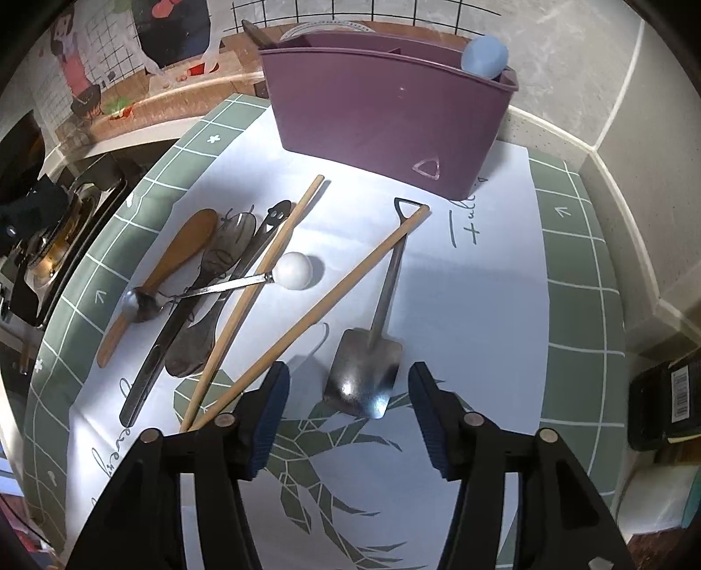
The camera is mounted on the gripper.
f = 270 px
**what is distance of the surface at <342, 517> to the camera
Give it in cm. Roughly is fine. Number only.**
10

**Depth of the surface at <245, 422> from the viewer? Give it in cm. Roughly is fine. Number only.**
8

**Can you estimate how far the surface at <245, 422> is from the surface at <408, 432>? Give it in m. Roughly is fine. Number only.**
0.08

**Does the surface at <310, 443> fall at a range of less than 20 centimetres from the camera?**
yes

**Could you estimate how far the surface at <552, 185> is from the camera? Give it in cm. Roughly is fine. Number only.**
19

